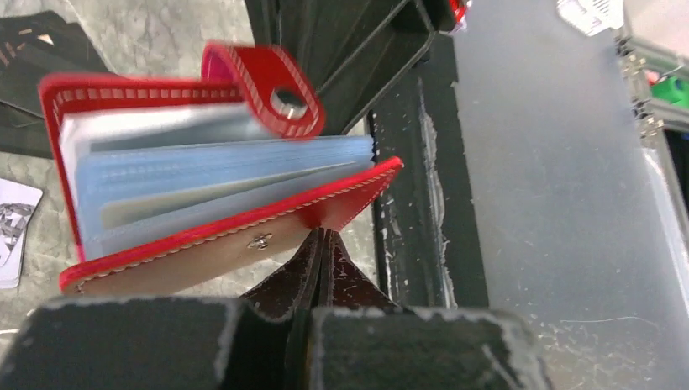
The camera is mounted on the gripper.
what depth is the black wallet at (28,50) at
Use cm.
26.3 cm
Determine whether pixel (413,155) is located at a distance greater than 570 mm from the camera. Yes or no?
No
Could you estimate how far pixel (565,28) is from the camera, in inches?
22.8 in
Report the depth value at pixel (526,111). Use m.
0.485 m
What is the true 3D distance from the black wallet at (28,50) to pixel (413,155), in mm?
338 mm
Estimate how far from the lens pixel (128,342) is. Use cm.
3.1 cm
